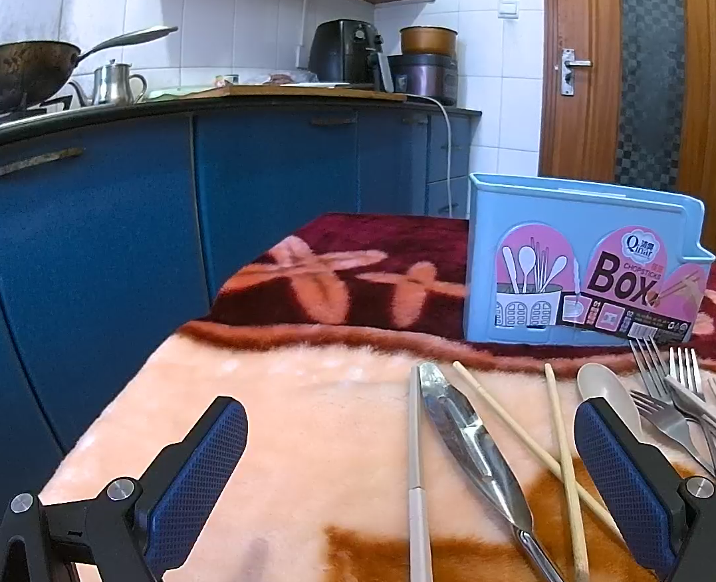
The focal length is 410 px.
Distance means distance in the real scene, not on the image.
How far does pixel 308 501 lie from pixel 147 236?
0.590 m

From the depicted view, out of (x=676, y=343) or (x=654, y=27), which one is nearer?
(x=676, y=343)

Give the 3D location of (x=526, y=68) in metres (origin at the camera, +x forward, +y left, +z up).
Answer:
(1.332, -0.629, 0.874)

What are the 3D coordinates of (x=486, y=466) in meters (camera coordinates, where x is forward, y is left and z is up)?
(0.161, -0.054, -0.077)

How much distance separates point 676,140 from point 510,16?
803 mm

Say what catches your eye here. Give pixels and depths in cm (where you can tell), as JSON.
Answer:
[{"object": "beige chopstick", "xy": [417, 501], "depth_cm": 14.8}, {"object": "light blue utensil box", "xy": [583, 267], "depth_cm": 23.1}, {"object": "spoon", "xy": [605, 390]}, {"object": "metal knife", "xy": [477, 447], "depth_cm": 17.1}]

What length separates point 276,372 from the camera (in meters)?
0.237

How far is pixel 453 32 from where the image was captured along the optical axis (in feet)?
4.342

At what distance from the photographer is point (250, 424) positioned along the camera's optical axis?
197 millimetres

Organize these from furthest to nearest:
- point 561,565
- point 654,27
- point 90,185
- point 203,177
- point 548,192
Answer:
point 654,27 → point 203,177 → point 90,185 → point 548,192 → point 561,565

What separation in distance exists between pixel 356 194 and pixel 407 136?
0.289 metres

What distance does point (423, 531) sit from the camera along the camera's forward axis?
133 mm

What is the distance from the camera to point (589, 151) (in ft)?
4.088

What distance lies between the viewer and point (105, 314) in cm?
57.3

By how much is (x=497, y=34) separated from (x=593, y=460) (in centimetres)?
171.6

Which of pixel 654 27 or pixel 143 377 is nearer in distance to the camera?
pixel 143 377

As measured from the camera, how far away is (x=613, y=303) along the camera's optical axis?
0.236 metres

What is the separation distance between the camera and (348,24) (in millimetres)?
1114
